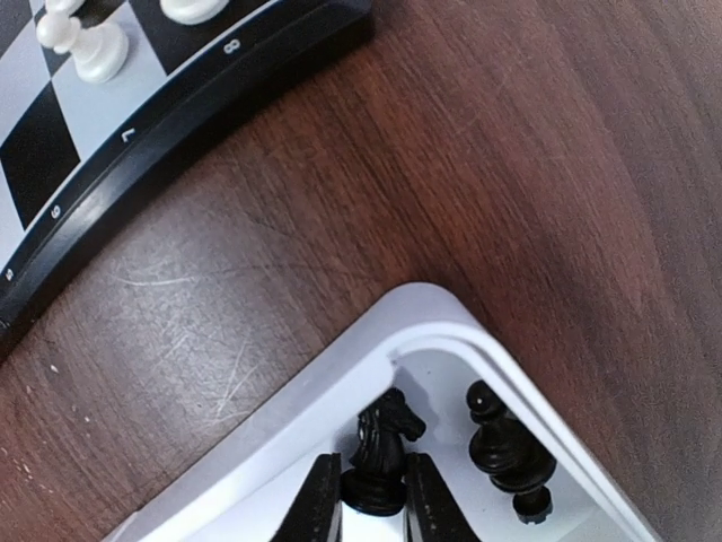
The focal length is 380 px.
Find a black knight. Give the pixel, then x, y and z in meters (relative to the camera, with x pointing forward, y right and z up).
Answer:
(381, 445), at (0.086, 0.004, -0.043)

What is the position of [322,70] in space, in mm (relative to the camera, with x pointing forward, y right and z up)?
(86, -11, 49)

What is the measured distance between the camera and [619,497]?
5.3cm

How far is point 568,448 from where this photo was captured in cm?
5.2

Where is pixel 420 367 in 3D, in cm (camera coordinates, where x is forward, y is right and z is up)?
(9.0, 1.3, -2.4)

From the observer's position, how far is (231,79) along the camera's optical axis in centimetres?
7.3

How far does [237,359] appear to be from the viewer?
0.316 feet

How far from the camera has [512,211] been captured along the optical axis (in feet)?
0.288

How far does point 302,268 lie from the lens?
92mm

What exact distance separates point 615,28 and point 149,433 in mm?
188

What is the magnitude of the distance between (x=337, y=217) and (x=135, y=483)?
0.119 meters

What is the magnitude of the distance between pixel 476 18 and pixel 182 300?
108 mm

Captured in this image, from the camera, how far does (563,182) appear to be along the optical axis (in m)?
0.086

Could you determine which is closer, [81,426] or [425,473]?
[425,473]

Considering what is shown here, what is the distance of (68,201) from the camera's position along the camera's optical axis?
77 millimetres

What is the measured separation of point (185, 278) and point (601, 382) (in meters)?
0.119

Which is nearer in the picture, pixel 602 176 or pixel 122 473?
pixel 602 176

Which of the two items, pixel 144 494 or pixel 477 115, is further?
pixel 144 494
